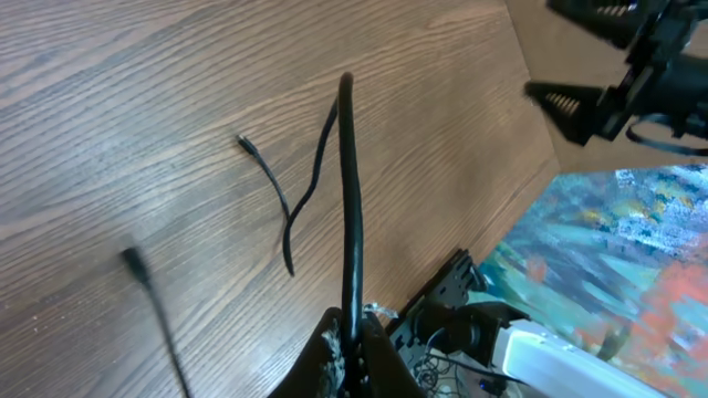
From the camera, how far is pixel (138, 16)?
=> 0.373 m.
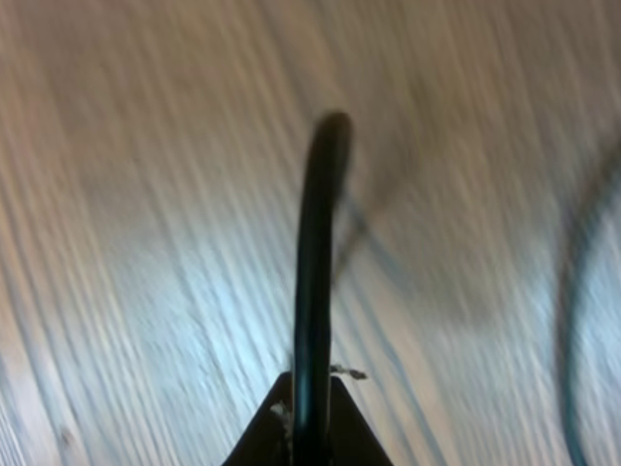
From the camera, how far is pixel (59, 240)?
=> 0.210 m.
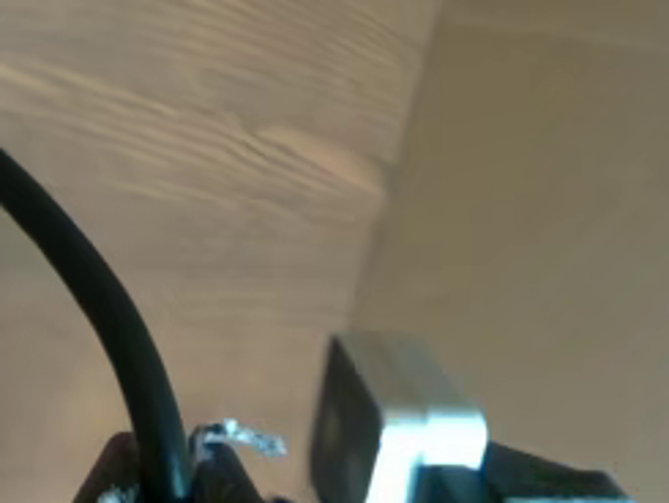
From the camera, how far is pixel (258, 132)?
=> 0.727 m.
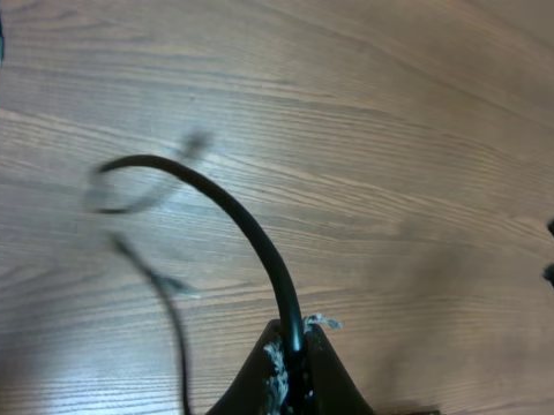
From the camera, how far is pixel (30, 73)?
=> 0.411 m.
